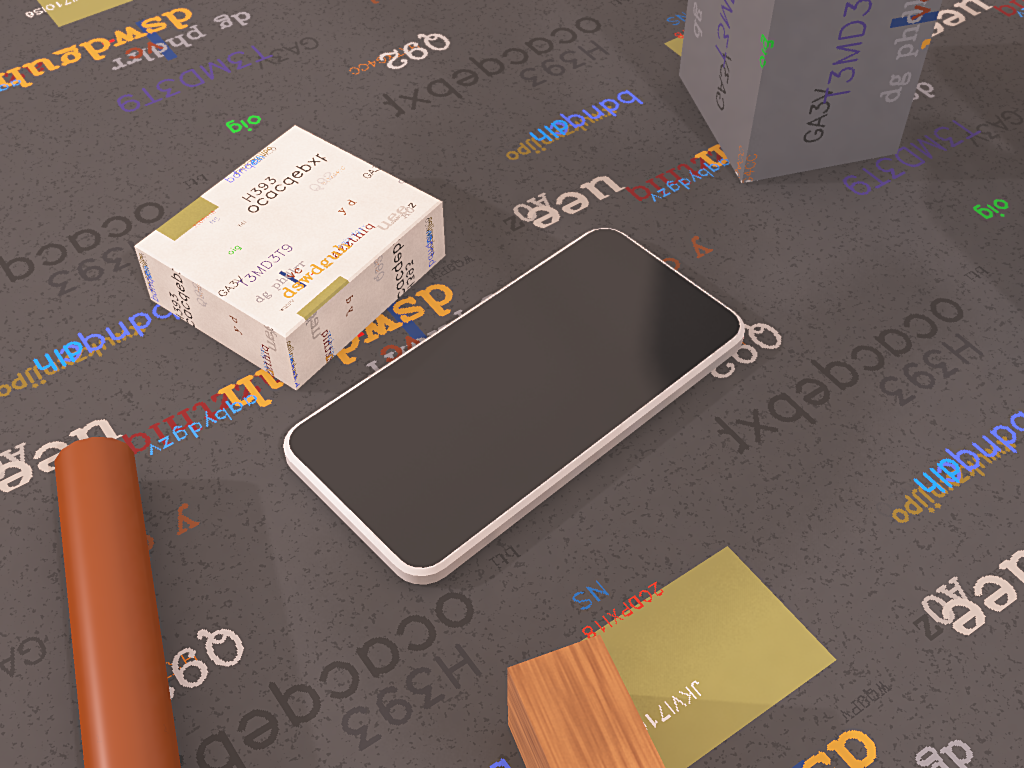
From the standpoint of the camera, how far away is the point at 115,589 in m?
0.370

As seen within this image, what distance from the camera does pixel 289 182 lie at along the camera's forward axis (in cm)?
47.6

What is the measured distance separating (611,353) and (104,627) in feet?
0.626

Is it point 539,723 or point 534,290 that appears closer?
point 539,723

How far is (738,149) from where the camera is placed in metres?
0.514

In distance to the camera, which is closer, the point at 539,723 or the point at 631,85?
the point at 539,723

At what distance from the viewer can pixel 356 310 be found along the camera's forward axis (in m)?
0.457

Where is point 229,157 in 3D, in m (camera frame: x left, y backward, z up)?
(0.116, -0.530, 0.093)

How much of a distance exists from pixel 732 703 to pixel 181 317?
0.784 feet

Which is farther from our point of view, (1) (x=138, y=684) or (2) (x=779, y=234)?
(2) (x=779, y=234)

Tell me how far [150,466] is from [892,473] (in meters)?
0.247

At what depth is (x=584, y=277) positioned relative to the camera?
1.556ft

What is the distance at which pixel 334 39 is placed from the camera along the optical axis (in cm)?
58.2

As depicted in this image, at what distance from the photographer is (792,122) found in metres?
0.501

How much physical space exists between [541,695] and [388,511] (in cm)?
9.3

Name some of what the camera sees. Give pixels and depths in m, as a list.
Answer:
- phone [510,402]: 0.436 m

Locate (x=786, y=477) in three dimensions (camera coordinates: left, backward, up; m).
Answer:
(-0.091, -0.427, -0.031)

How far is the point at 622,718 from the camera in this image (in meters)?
0.335
